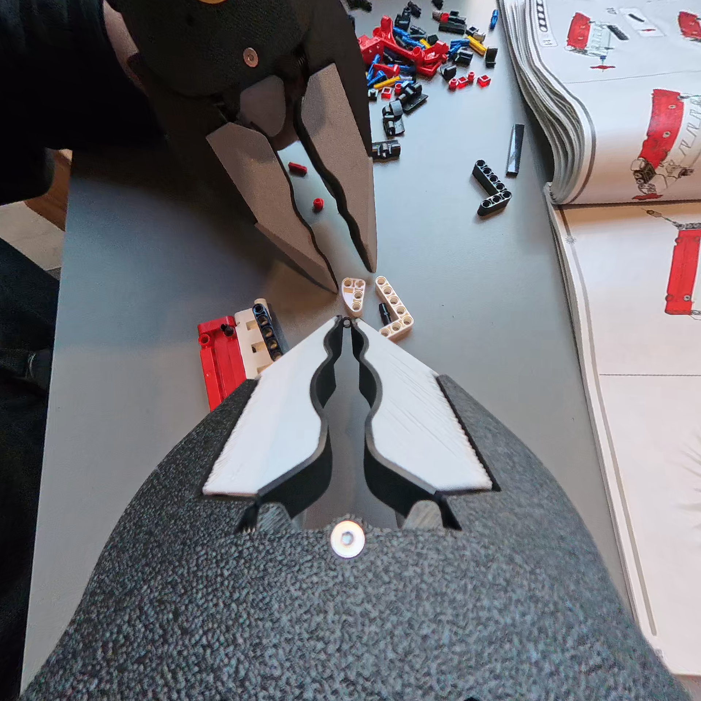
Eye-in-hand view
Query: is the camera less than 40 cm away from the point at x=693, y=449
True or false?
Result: true
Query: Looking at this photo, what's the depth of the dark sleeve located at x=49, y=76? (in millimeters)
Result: 206
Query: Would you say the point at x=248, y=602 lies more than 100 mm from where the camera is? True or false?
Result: false
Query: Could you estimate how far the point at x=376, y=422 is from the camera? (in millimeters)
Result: 80
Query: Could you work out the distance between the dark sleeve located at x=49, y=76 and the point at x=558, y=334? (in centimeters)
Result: 38.5
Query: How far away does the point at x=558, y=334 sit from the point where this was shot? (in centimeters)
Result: 17.9
